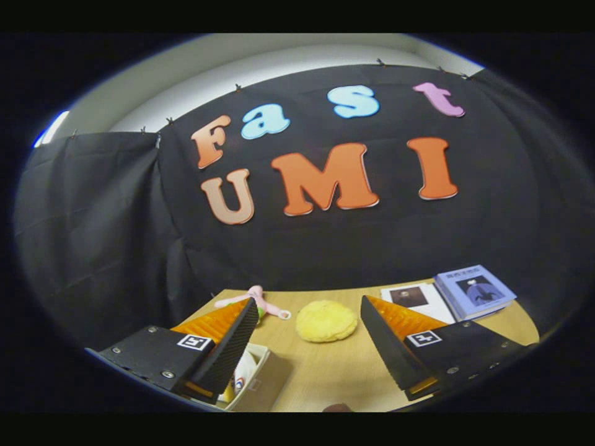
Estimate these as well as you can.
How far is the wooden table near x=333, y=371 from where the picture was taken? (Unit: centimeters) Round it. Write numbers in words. Thirty-four centimetres.
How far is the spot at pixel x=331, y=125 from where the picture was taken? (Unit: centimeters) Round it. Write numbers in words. Sixty-six centimetres.
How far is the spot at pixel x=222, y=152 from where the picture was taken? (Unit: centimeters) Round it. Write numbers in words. Seventy-nine centimetres.
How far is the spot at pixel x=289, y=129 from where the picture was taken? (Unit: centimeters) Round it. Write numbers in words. Seventy centimetres.
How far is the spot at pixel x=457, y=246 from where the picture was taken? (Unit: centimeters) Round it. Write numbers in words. Sixty-one centimetres.
